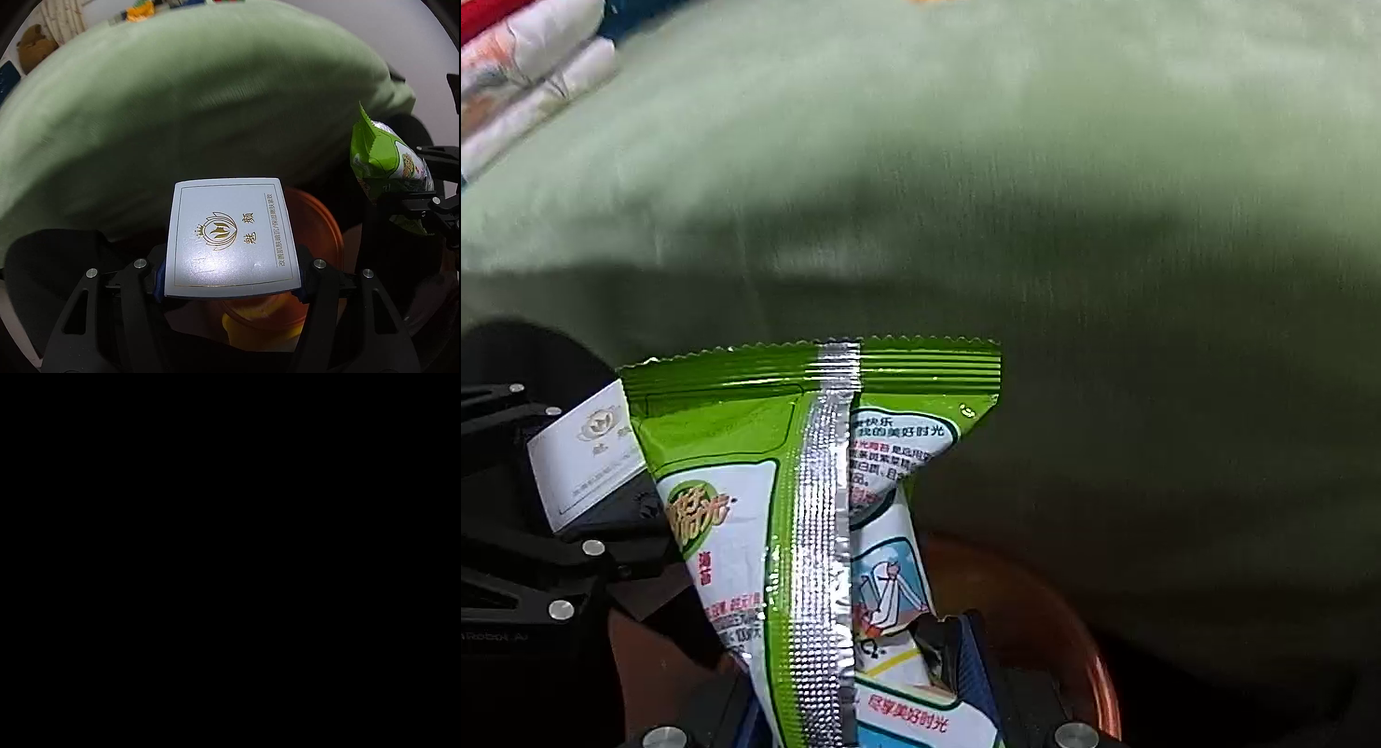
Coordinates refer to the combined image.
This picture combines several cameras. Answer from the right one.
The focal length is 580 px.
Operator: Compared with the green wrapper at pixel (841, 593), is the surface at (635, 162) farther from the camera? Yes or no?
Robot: Yes
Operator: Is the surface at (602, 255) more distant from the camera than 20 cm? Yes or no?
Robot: Yes
